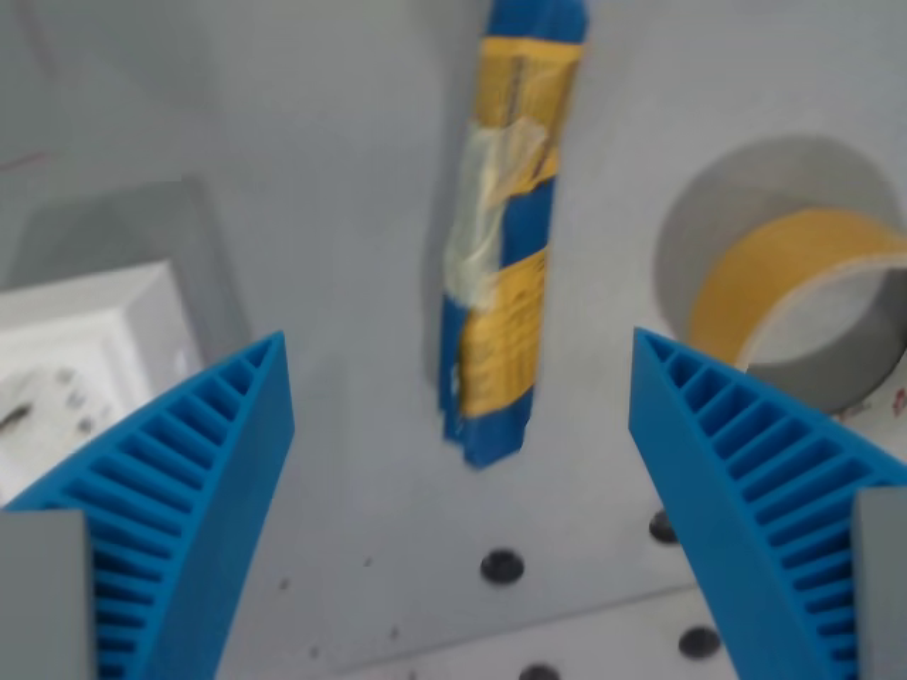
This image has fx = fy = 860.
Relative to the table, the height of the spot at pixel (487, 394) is 0.034 m.
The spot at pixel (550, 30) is 0.037 m above the table.
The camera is 0.293 m above the table.
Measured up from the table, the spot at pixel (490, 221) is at 0.035 m.
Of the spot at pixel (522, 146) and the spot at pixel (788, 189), the spot at pixel (788, 189) is lower.
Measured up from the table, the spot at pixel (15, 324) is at 0.038 m.
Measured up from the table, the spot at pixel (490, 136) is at 0.035 m.
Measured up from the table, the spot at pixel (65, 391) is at 0.034 m.
